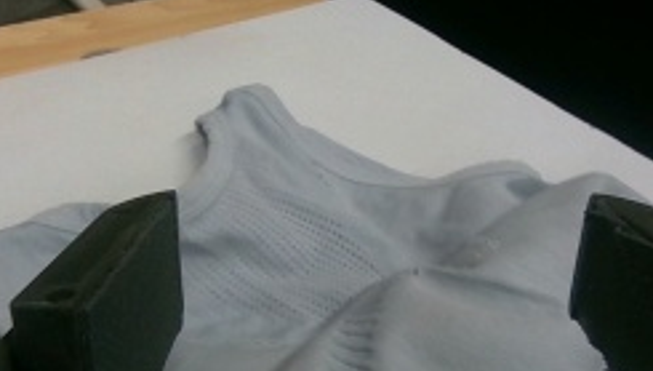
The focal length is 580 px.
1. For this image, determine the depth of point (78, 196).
29.2 centimetres
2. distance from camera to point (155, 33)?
47.2 centimetres
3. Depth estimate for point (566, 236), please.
21.6 centimetres
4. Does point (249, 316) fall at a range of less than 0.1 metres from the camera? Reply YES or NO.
NO
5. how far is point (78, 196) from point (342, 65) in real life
22.9 centimetres
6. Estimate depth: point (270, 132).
33.3 centimetres
